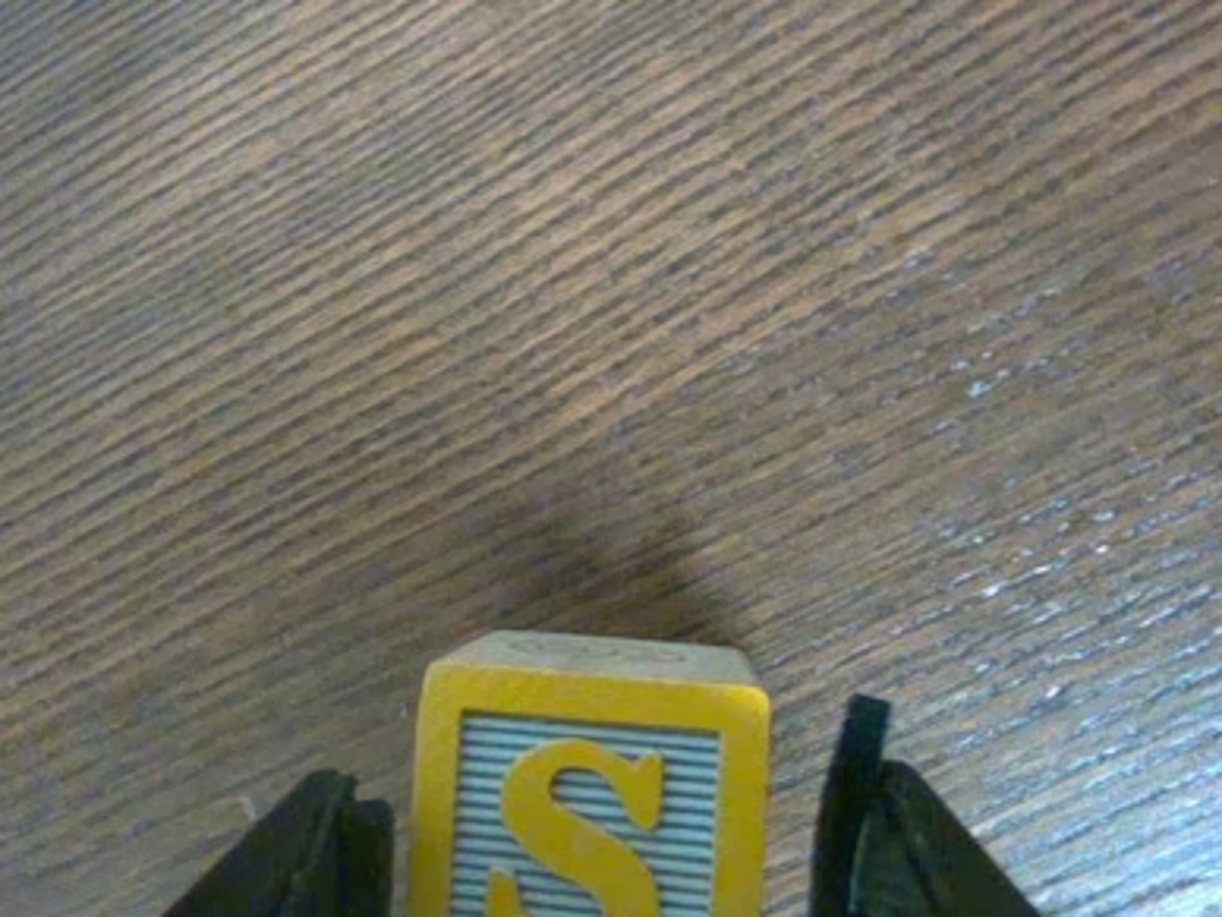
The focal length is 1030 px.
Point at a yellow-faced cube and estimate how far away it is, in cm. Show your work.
Position in the image: (590, 795)
Edge pixels: (413, 821), (765, 841)
Span in the image = sqrt((765 - 413)^2 + (841 - 821)^2) = 353 px
True span ≈ 3.0 cm
Distance = focal length * true span / span in the image = 1030 * 3.0 / 353 = 8.8 cm
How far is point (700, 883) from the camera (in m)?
0.086
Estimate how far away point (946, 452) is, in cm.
11.7
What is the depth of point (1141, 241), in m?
0.116
